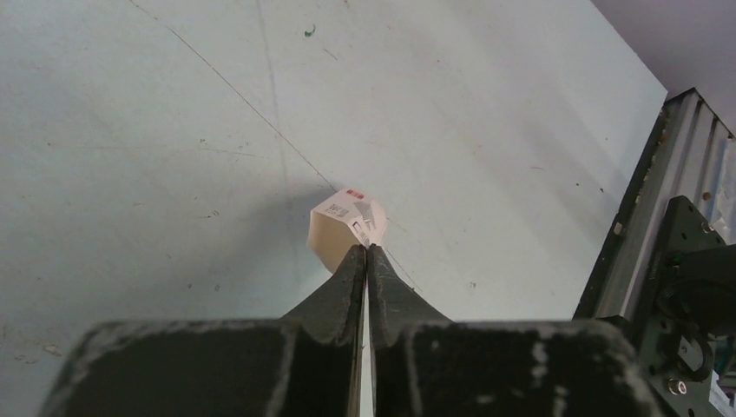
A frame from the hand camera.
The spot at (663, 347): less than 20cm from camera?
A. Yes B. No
B
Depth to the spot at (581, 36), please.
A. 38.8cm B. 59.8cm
A
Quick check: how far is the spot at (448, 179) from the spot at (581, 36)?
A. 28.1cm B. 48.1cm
A
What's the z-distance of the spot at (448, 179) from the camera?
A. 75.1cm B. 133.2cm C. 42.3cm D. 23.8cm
D
